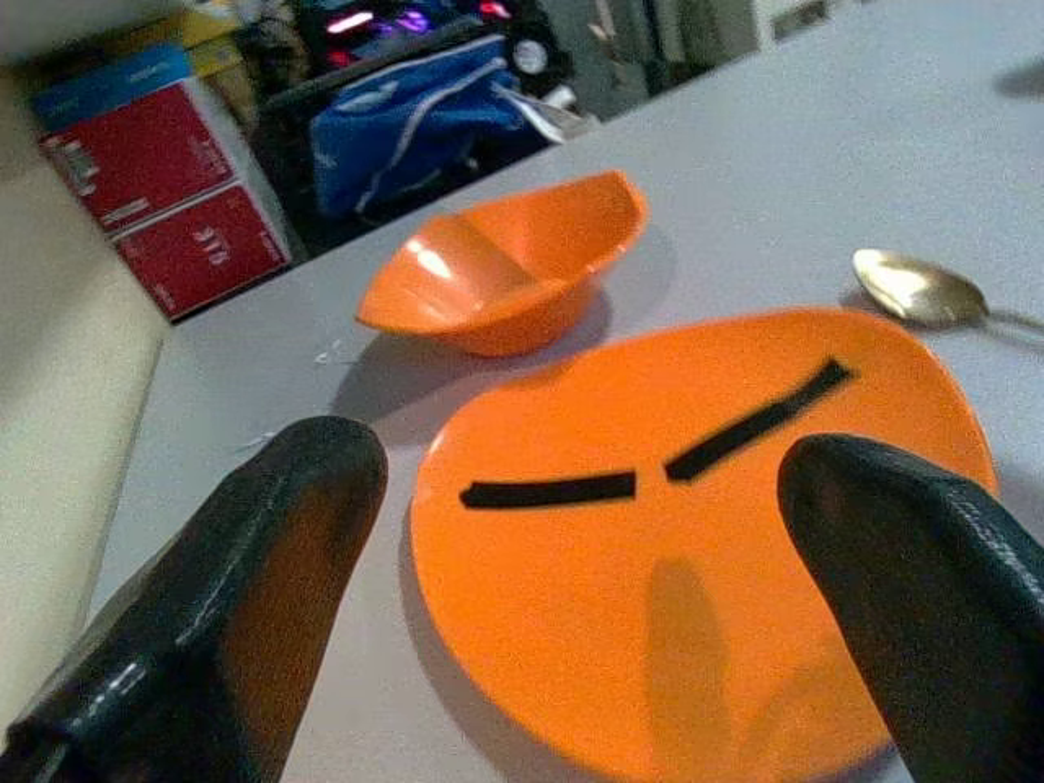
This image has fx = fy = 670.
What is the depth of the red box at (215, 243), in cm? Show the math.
True size ≈ 14.7 cm
Edges: (140, 281), (264, 219)
Size in the image = √((264 - 140)² + (281 - 219)²) = 139 px
Depth = focal length · true size / size in the image = 670 · 14.7 / 139 = 70.9 cm
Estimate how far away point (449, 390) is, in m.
0.398
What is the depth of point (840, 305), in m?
0.338
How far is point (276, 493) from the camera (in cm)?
7.2
